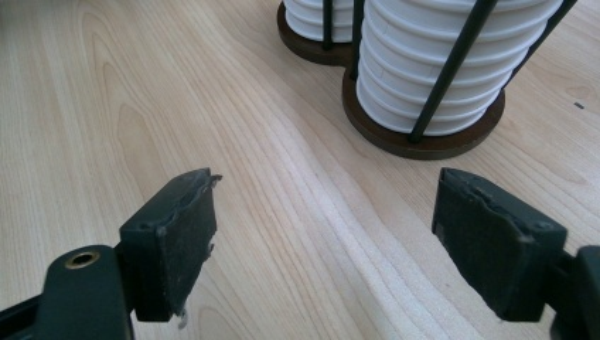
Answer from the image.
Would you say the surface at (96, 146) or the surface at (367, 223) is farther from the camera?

the surface at (96, 146)

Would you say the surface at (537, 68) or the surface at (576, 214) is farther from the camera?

the surface at (537, 68)

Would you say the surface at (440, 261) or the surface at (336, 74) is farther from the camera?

the surface at (336, 74)

